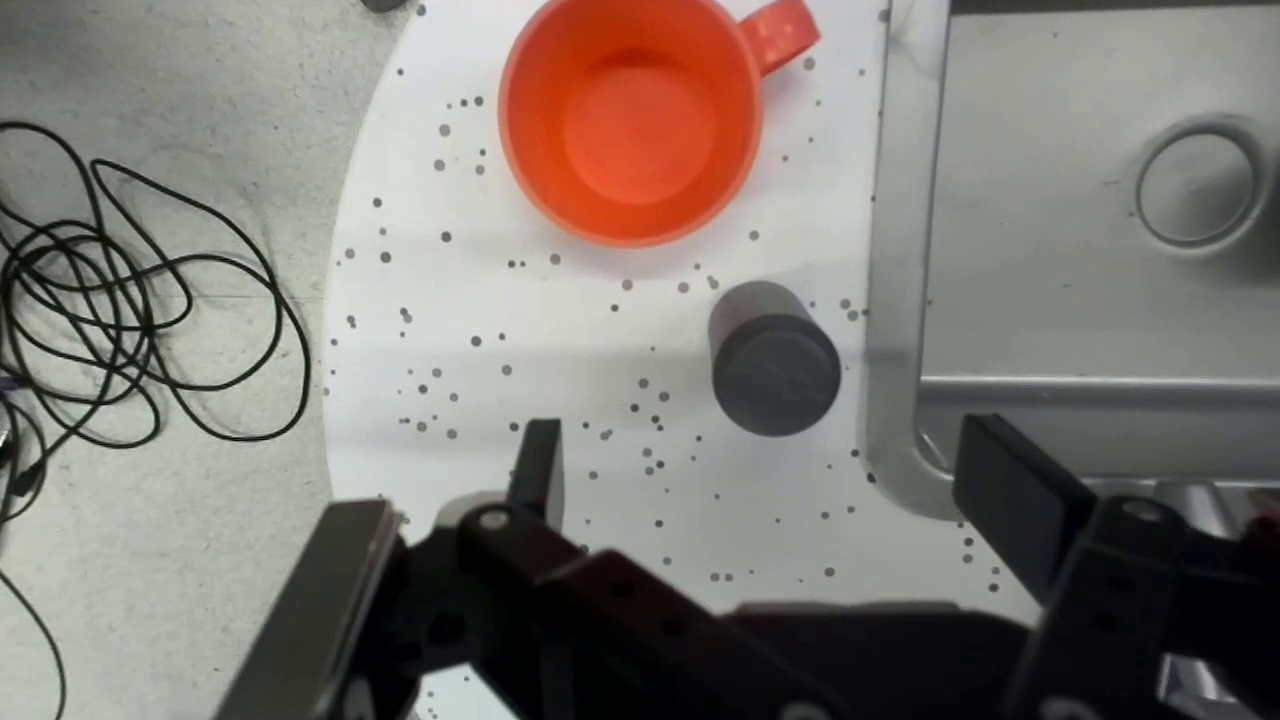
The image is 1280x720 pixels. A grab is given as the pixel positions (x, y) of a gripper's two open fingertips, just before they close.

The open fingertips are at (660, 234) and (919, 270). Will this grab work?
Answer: No

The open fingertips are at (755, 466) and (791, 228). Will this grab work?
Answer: Yes

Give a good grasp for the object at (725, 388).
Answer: [[674, 386], [861, 310]]

